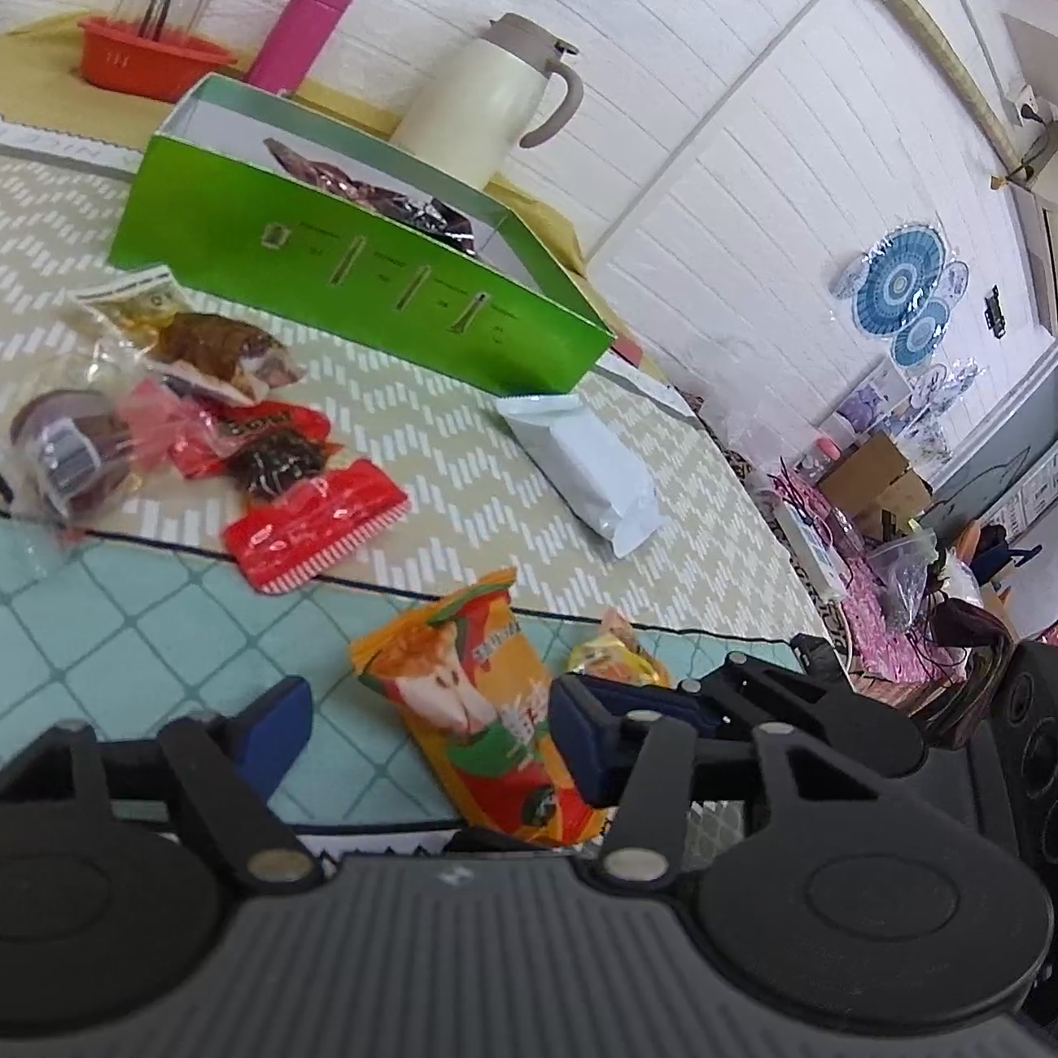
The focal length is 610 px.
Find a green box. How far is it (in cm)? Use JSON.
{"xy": [361, 261], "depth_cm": 27.0}
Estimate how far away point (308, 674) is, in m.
0.172
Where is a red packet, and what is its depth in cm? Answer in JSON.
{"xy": [316, 534], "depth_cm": 19.5}
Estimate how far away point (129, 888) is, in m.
0.049
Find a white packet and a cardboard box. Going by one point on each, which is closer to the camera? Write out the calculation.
White packet: pixel (581, 456), depth ~ 32.0 cm
Cardboard box: pixel (866, 473), depth ~ 136.4 cm
Depths: 32.0 < 136.4
Closer to the camera: white packet
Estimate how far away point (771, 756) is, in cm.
8.1
